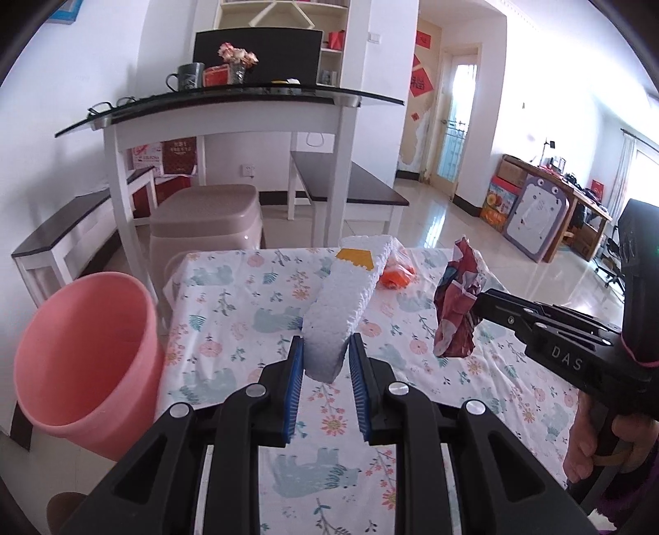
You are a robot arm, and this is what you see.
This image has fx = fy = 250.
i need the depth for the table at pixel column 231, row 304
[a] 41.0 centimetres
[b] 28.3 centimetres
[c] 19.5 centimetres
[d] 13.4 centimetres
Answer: b
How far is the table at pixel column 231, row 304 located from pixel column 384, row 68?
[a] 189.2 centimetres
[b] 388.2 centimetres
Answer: a
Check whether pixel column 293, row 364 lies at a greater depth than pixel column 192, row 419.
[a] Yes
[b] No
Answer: a
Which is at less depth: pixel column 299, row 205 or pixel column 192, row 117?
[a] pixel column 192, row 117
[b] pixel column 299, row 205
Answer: a
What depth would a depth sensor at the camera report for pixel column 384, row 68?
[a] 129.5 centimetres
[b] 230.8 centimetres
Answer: a
